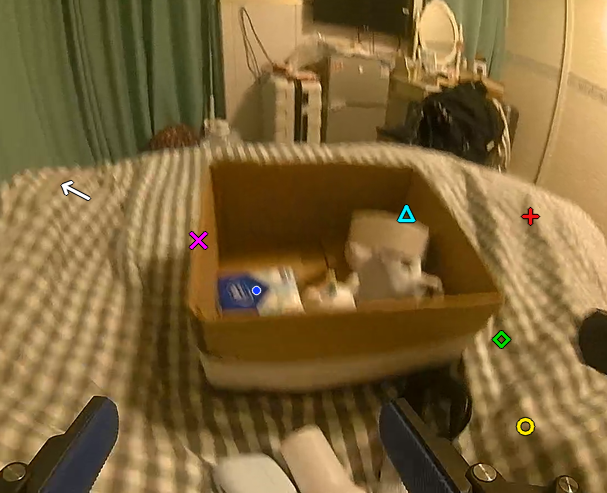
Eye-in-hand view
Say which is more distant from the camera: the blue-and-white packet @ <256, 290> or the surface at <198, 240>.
the blue-and-white packet @ <256, 290>

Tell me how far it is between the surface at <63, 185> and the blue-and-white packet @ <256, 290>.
around 26.8 centimeters

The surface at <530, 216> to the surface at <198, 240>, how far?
around 44.2 centimeters

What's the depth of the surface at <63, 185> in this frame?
around 33.1 centimeters

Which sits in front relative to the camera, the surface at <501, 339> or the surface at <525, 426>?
the surface at <525, 426>

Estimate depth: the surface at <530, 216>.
around 41.2 centimeters

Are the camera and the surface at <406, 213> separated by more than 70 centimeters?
no

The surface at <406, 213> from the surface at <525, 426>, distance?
around 25.3 centimeters

